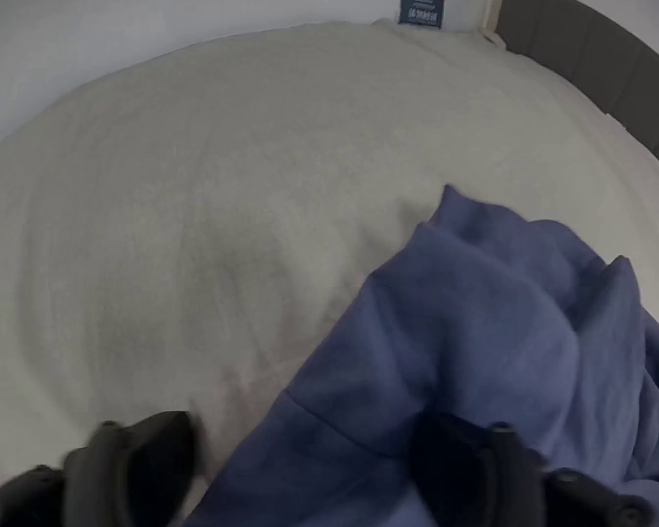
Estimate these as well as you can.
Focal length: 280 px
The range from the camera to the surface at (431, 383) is 95 millimeters.
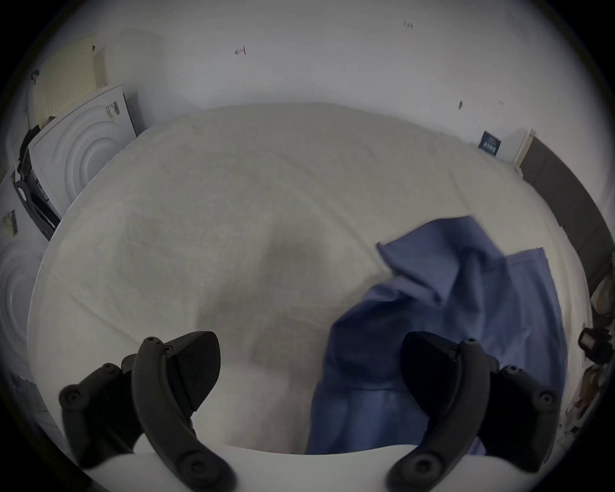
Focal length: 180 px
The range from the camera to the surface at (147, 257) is 143 millimeters.
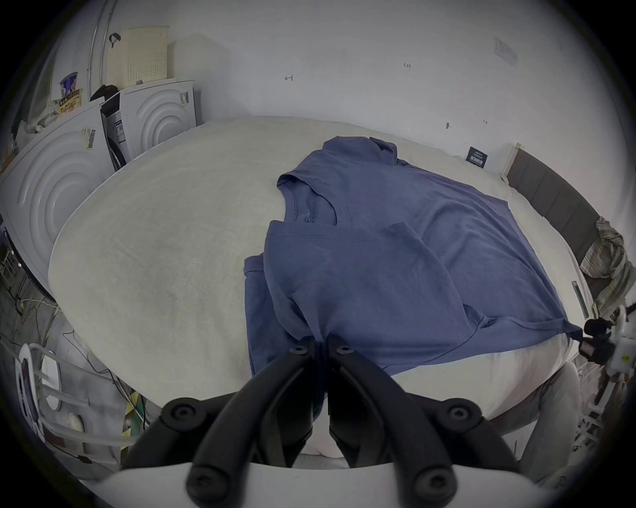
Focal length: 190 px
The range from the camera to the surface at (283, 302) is 140 millimeters.
